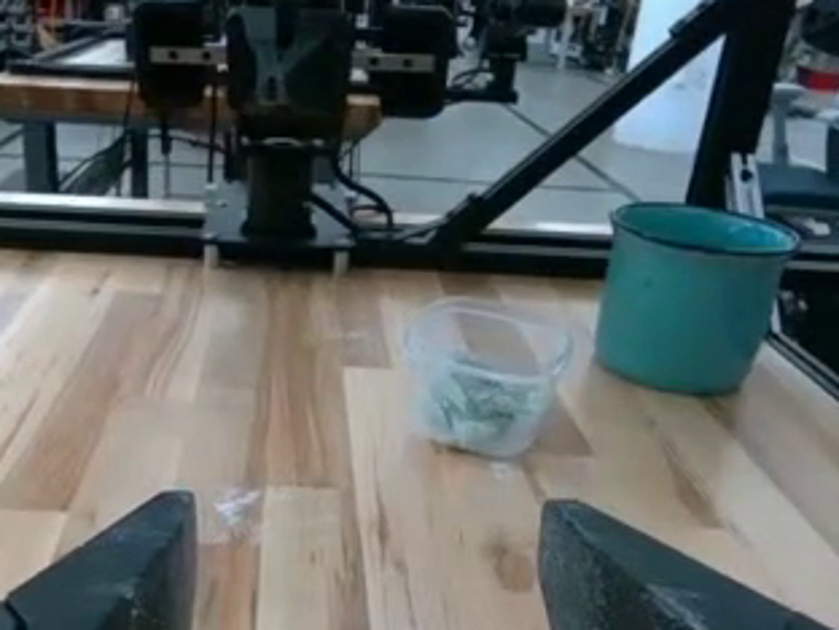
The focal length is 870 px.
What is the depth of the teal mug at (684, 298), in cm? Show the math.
Physical size ≈ 9.5 cm
Opposite edges: (607, 288), (769, 311)
Size in the image = √((769 − 607)² + (311 − 288)²) = 164 px
Distance = focal length × physical size ÷ size in the image = 870 × 9.5 ÷ 164 = 50.4 cm
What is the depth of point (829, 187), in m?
1.851
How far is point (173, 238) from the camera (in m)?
0.731
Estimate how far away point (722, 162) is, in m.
0.683
